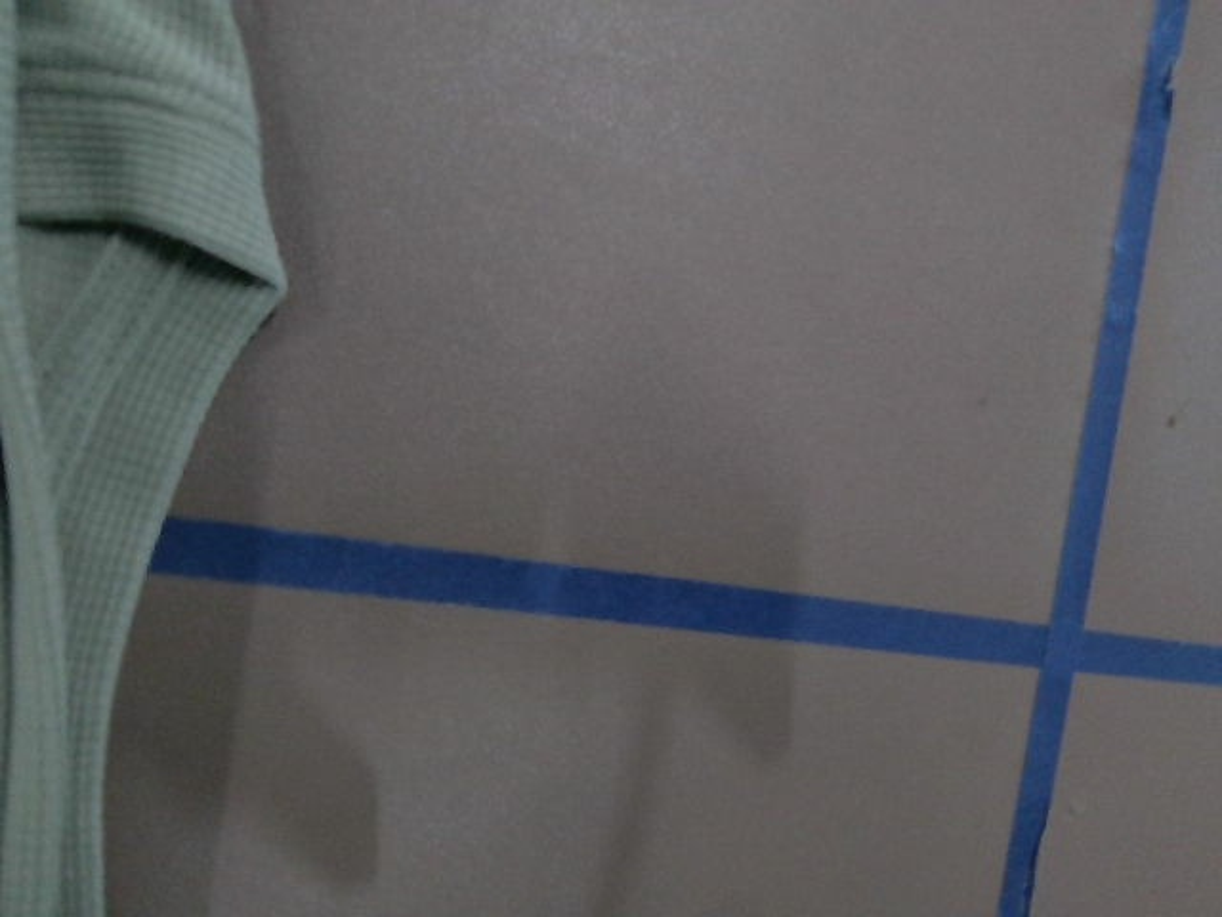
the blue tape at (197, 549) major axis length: 18.5 centimeters.
